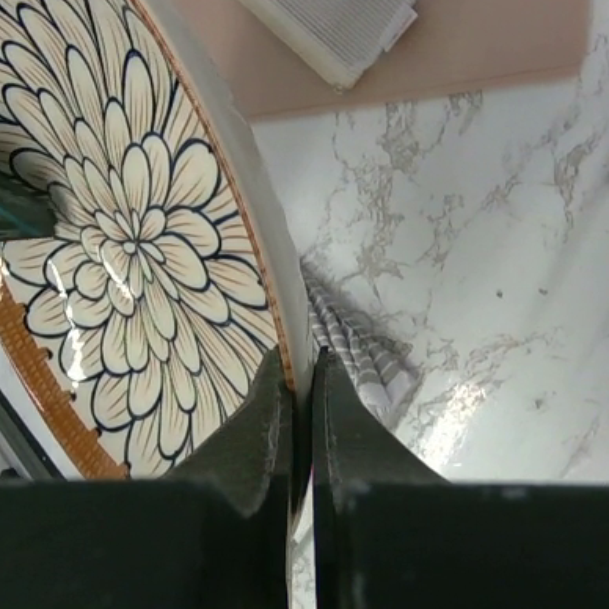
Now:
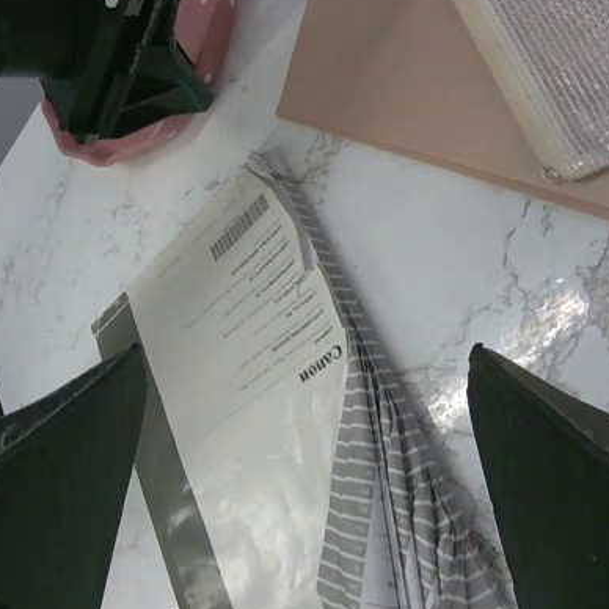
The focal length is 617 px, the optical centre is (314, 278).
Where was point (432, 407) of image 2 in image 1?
[326, 270]
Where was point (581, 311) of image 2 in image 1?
[387, 164]
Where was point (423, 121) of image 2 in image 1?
[260, 92]
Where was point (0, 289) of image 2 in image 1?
hidden
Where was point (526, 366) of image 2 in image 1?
[369, 214]
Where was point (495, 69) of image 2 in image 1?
[286, 40]
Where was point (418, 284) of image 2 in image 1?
[292, 197]
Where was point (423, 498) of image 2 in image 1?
[332, 323]
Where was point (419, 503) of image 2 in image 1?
[331, 326]
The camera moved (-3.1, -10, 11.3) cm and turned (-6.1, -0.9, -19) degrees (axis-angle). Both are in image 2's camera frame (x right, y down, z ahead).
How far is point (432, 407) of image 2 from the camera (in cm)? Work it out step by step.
Match in image 1: (326, 270)
Lens distortion: small
With the camera's turn undone = (326, 270) rotated by (6.1, 0.9, 19) degrees = (348, 211)
Disparity in y = 211 − 407 = -196 px
Pixels from centre = 211 − 278 = -67 px
Depth = (focal length × move down − pixels from centre × move ahead) / disparity = (617 × (-10) − (-67) × 11.3) / (-196) = (-6170 − (-757.1)) / (-196) = -5412.9 / (-196) = 27.6 cm
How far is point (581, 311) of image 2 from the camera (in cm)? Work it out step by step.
Match in image 1: (387, 164)
Lens distortion: small
With the camera's turn undone = (387, 164) rotated by (6.1, 0.9, 19) degrees = (444, 128)
Disparity in y = 128 − 311 = -183 px
Pixels from centre = 128 − 278 = -150 px
Depth = (focal length × move down − pixels from centre × move ahead) / disparity = (617 × (-10) − (-150) × 11.3) / (-183) = (-6170 − (-1695)) / (-183) = -4475 / (-183) = 24.5 cm
